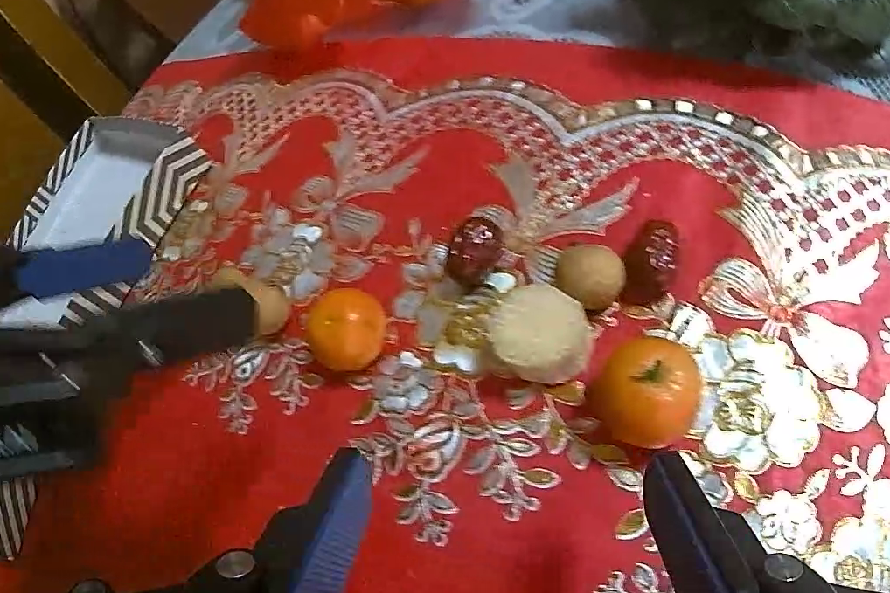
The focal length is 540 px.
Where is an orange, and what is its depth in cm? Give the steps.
Pixel: (346, 325)
Opposite edges: (345, 288), (345, 371)
Apparent size = 371 - 288 = 83 px
Physical size ~ 3.2 cm
Depth = focal length * physical size / apparent size = 540 * 3.2 / 83 = 20.8 cm
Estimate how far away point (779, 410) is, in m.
0.165
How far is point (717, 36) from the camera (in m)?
0.235
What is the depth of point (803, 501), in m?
0.149
